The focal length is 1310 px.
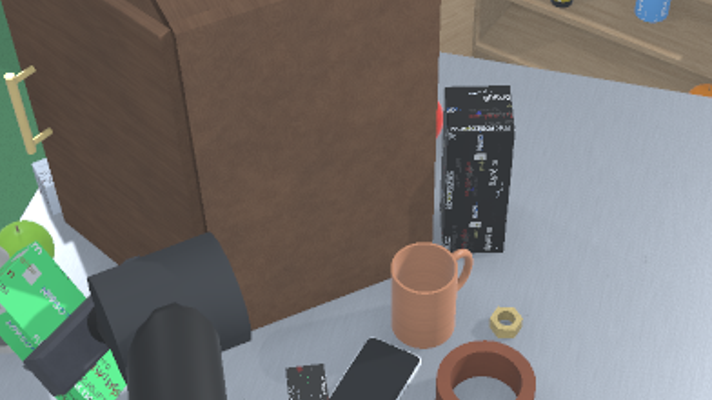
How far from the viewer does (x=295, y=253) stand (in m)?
1.452

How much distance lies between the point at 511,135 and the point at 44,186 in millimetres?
579

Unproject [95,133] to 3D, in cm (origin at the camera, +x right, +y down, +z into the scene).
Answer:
(-27.9, -7.1, 139.5)

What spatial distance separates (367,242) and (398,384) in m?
0.165

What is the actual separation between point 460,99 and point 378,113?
15.0 cm

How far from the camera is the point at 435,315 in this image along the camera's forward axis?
4.757 feet

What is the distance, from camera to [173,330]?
1.104m

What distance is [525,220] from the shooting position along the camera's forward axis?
1.619 meters

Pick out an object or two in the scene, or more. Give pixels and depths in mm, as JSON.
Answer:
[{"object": "phone", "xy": [369, 393], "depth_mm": 1445}, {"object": "box", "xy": [476, 168], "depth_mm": 1475}]

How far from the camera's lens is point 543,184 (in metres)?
1.658

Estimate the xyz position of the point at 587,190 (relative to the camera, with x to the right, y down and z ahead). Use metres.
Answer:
(0.287, -0.012, 1.651)

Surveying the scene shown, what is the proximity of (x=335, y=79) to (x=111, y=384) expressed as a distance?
41.2 centimetres

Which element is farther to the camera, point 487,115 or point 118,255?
point 118,255

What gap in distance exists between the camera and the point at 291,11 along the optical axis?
3.956ft

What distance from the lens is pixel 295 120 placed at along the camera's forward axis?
1.306 meters

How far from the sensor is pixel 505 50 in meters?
2.908
